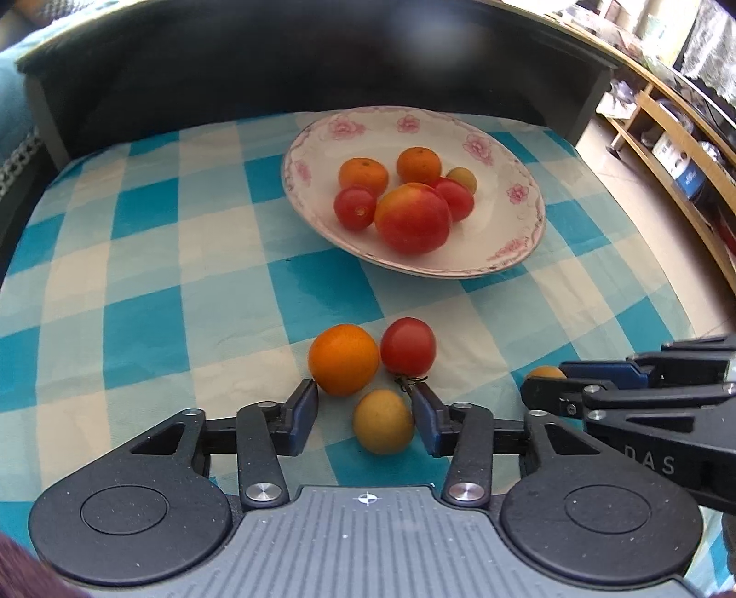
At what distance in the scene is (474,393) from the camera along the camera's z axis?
17.7cm

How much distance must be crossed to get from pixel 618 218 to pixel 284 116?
1.117 feet

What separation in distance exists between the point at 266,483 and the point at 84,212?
0.905 feet

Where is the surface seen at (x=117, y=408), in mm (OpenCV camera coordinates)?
(-133, 51, 142)

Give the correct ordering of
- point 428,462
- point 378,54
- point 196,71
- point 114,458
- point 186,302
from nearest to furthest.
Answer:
point 114,458 < point 428,462 < point 186,302 < point 196,71 < point 378,54

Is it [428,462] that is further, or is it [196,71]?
[196,71]

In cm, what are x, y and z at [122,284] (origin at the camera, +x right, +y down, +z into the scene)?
(-15.6, -1.8, 17.8)

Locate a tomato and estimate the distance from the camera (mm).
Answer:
(408, 346), 164 mm

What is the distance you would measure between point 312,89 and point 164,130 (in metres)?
0.149

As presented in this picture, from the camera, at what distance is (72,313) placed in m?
0.161

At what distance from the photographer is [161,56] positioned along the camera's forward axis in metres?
0.189

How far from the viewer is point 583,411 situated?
119mm

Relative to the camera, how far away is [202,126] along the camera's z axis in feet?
0.877

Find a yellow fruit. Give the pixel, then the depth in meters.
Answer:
(383, 421), 0.138 meters

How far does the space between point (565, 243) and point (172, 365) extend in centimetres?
28.8

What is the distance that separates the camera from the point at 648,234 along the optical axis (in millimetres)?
750

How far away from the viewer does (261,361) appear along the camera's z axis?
0.562 feet

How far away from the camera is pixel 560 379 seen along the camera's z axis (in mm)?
140

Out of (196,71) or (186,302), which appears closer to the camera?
(186,302)
